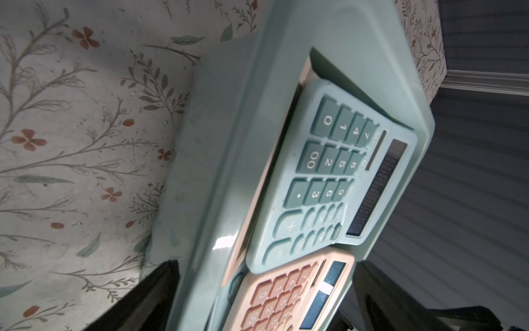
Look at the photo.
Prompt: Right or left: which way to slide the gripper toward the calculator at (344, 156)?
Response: Right.

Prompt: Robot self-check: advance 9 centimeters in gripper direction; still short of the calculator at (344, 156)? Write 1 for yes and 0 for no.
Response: 0

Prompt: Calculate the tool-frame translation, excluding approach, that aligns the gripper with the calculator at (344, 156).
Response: 5.4 centimeters right / 3.7 centimeters up.

